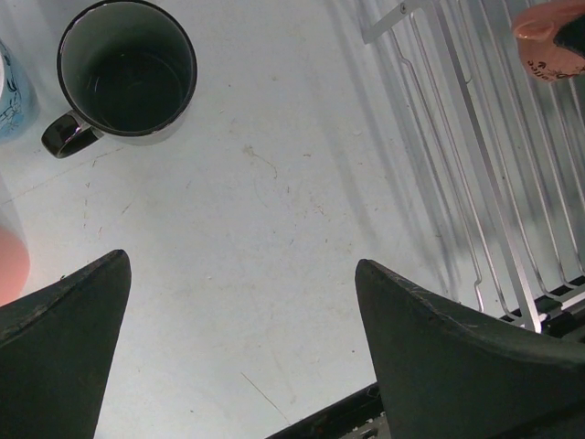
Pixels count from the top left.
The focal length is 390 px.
Q1. Moving sideways, through which edge could the rack at (510, 132) leave the frame only after the longer trip: left or right?
A1. left

Q2. Would shoving the dark cup at (125, 54) leftward bring it closer to the middle of the picture?
A2. no

